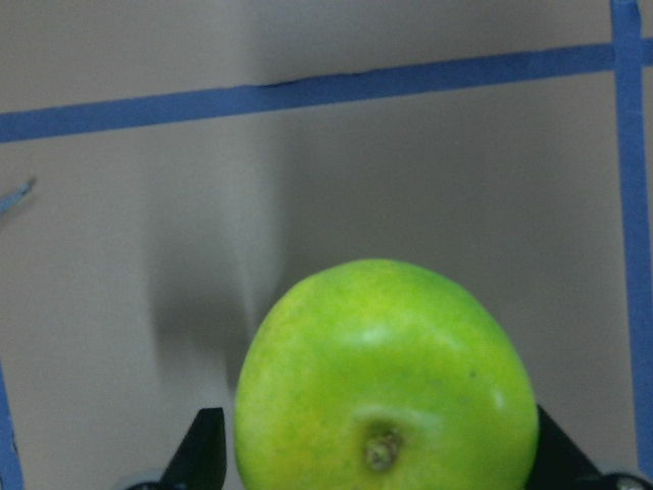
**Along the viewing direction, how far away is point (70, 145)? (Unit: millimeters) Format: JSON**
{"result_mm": 164}

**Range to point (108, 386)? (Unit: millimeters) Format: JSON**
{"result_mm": 169}

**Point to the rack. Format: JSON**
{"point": null}

